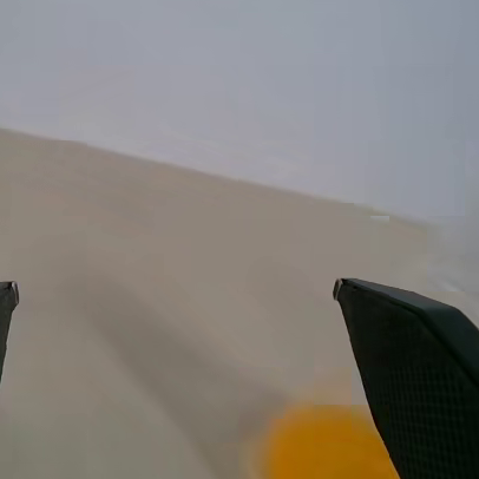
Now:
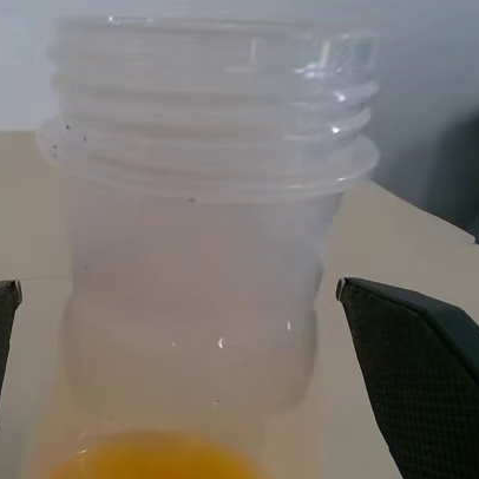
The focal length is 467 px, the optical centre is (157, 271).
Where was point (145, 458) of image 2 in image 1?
hidden
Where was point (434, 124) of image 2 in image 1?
out of view
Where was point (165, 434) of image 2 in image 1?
hidden
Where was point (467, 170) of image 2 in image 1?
out of view
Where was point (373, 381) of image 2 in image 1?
on the gripper
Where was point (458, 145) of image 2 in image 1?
out of view
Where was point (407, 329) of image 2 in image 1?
on the gripper
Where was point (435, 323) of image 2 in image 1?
on the gripper
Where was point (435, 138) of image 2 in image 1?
out of view
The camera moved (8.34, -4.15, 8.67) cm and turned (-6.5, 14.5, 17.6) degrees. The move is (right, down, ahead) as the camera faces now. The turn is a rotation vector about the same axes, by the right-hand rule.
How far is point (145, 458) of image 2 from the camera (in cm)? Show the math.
Match in image 1: hidden, so can't triangulate
Depth by eye ≈ 16.0 cm
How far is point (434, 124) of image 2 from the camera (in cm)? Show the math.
Match in image 1: out of view, so can't triangulate
Depth by eye ≈ 81.9 cm
